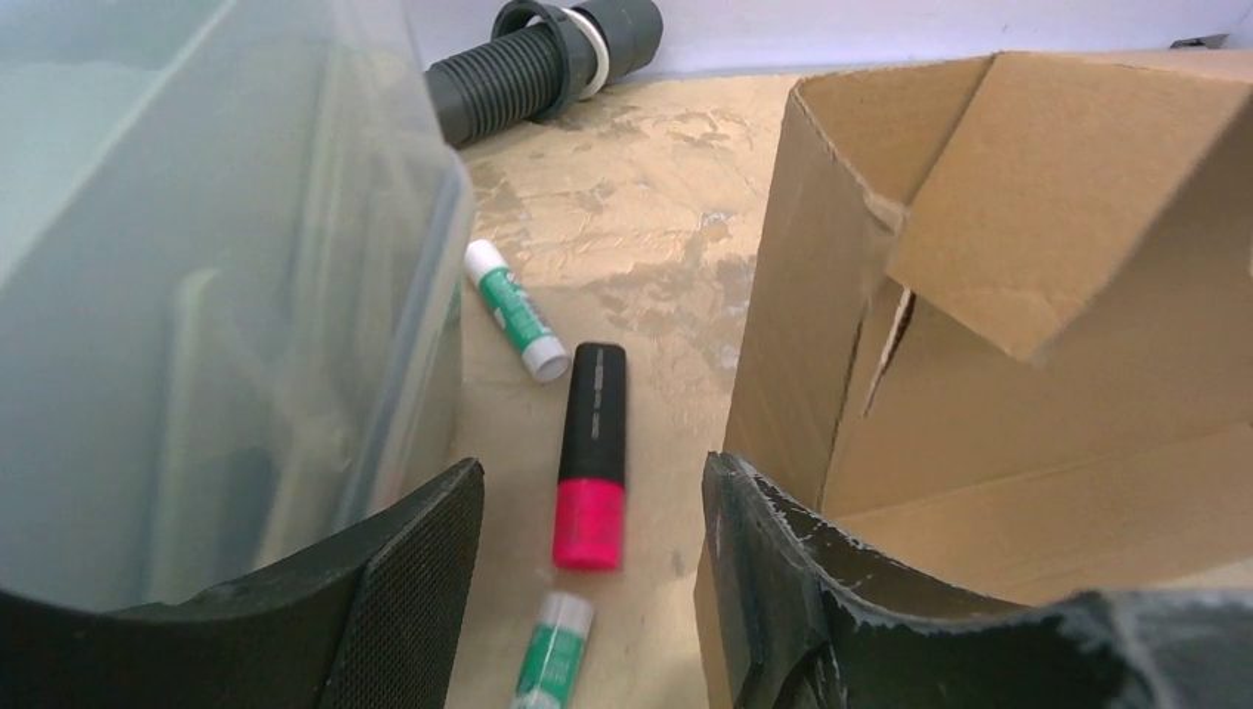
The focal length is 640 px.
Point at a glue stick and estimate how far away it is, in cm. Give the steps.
Position in the image: (559, 638)
Endpoints: (528, 647), (580, 662)
Span in pixels = √((580 - 528)² + (662 - 647)²) = 54 px
Real span ≈ 1.9 cm
Distance = focal length × real span / span in pixels = 640 × 1.9 / 54 = 22.5 cm
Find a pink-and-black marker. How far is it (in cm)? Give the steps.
Position in the image: (593, 443)
Endpoints: (561, 454), (624, 459)
Span in pixels = √((624 - 561)² + (459 - 454)²) = 63 px
Real span ≈ 2.7 cm
Distance = focal length × real span / span in pixels = 640 × 2.7 / 63 = 27.4 cm
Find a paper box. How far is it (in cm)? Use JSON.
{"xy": [993, 398], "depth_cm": 24.9}
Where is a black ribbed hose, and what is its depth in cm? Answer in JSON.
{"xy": [519, 77], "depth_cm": 37.2}
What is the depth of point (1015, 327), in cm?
13.9
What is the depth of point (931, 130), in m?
0.154
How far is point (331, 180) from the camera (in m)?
0.129
